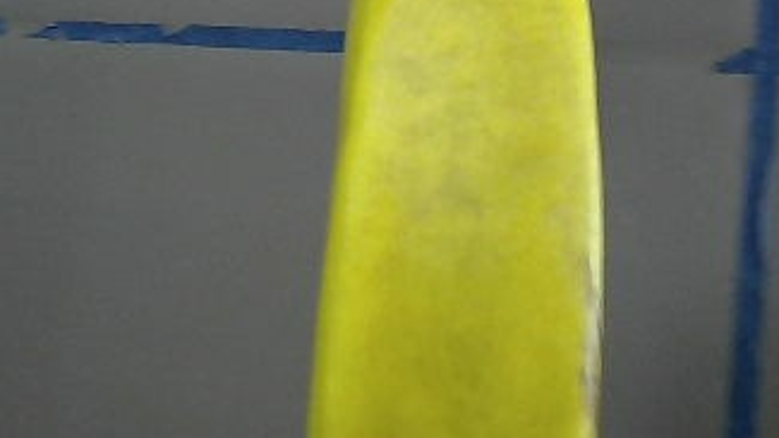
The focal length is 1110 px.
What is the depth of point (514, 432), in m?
0.131
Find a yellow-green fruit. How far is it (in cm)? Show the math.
Location: (456, 343)
Edge pixels: (333, 229), (601, 241)
Apparent size = sqrt((601 - 333)^2 + (241 - 229)^2) = 268 px
Real size: about 3.4 cm
Depth = focal length * real size / apparent size = 1110 * 3.4 / 268 = 14.1 cm
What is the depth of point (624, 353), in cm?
41.4
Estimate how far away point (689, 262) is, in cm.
40.9
